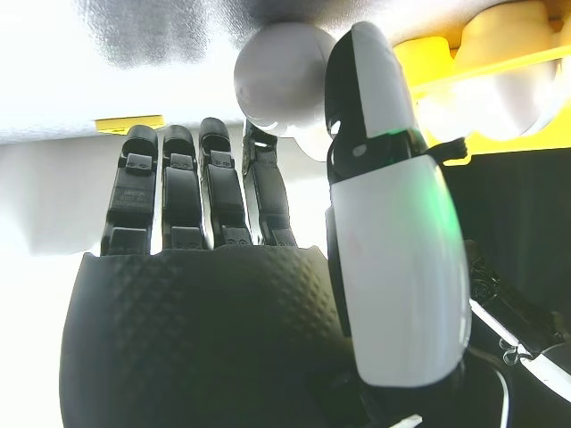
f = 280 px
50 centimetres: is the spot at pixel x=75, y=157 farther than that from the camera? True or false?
false
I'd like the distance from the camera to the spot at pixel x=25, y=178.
30.5 centimetres
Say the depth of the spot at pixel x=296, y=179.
44.8 centimetres
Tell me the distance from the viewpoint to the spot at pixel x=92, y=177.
33.1 centimetres
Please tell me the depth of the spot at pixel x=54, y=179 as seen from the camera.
31.6 centimetres
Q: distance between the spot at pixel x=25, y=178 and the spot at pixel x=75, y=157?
5.6 centimetres
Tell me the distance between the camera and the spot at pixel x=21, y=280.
30.4 centimetres
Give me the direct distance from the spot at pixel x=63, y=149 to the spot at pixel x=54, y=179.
3.7 centimetres
